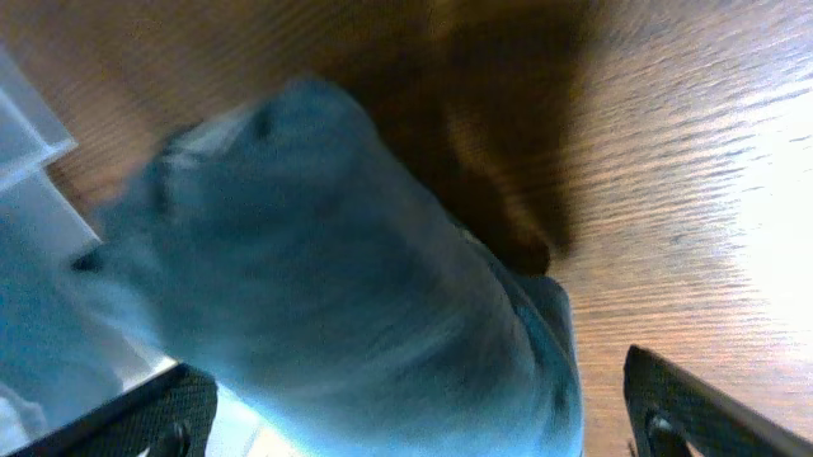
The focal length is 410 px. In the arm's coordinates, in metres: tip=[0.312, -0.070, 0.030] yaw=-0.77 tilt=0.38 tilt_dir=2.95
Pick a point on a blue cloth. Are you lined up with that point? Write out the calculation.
Blue cloth: at (286, 265)
Where the gripper would land: (450, 254)
Offset right in the picture ~ -0.016 m
Offset up in the picture ~ 0.041 m (as if seen from straight overhead; perspective puts the point's pixel below the landing spot)
Picture right, in the arm's axes = (cos(yaw), sin(yaw)) = (cos(-0.77), sin(-0.77)) = (0.718, -0.696)
Picture up, in the arm's axes = (-sin(yaw), cos(yaw)) = (0.696, 0.718)
Move = offset right * picture right + offset up * picture up = -0.016 * (0.718, -0.696) + 0.041 * (0.696, 0.718) = (0.017, 0.041) m
New position = tip + move = (0.312, -0.070) + (0.017, 0.041) = (0.329, -0.029) m
Length of the move = sqrt(0.017**2 + 0.041**2) = 0.044 m
Lined up (within 0.02 m)? 0.044 >= 0.02, so no
